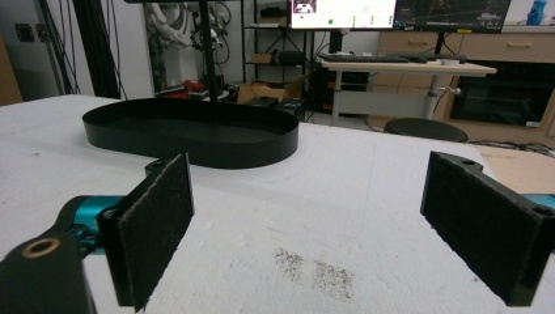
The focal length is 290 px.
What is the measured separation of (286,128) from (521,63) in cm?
251.0

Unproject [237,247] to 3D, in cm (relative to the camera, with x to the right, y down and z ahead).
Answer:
(-2.7, 6.2, 19.3)

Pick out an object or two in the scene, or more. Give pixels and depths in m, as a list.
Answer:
- monitor [342,13]: 1.626 m

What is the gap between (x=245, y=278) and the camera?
0.169 m

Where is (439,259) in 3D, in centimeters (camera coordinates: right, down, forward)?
(10.5, 6.7, 18.4)

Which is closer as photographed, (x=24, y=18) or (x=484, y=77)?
(x=24, y=18)

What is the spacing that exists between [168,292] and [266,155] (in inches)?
6.78

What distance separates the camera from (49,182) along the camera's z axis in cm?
26.8

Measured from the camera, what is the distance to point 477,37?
205.5 centimetres

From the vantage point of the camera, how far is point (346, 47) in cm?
302.6

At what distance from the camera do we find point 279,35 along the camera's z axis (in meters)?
3.280

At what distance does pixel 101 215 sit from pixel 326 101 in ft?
9.956

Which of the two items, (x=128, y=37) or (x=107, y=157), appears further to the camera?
(x=128, y=37)

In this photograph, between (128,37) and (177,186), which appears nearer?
(177,186)

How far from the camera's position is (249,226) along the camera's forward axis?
213mm

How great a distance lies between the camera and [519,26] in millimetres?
1974

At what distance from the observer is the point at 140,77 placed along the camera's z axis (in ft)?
7.490

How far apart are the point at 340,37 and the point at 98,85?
4.495 feet
